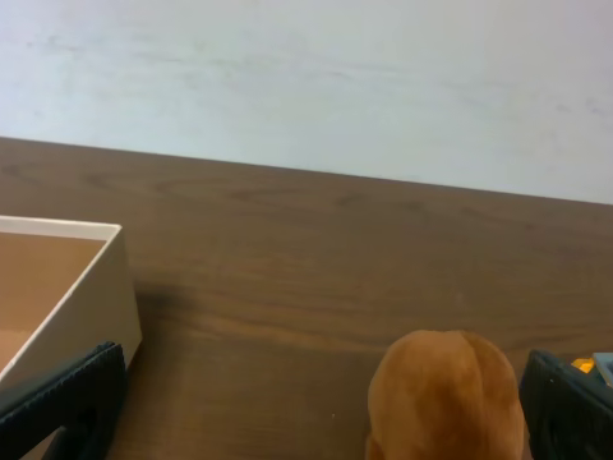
The alignment correction needed for the brown plush toy at (443, 395) in the end effector's frame is 6 cm to the right and 8 cm down.
To be level with the brown plush toy at (443, 395), the gripper must still advance 8 cm.
